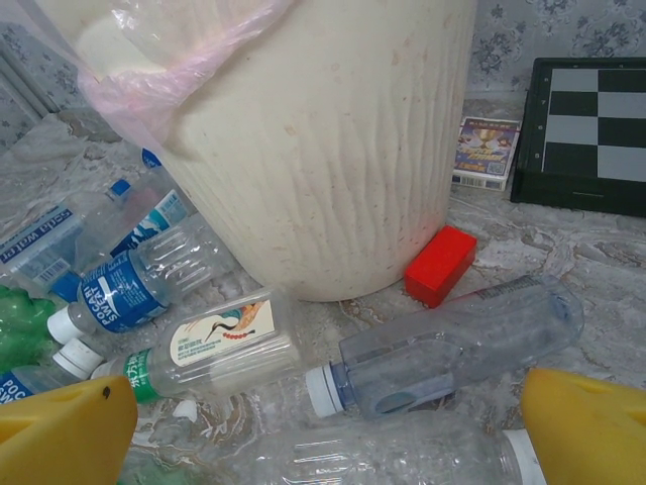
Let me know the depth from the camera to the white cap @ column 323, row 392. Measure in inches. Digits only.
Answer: 9.9
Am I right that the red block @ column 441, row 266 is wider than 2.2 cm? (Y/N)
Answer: Y
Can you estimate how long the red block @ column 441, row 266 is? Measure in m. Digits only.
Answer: 0.068
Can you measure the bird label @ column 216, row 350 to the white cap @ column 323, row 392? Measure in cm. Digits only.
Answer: 7.7
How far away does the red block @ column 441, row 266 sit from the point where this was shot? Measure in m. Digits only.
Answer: 0.306
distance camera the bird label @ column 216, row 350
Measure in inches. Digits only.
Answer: 10.5
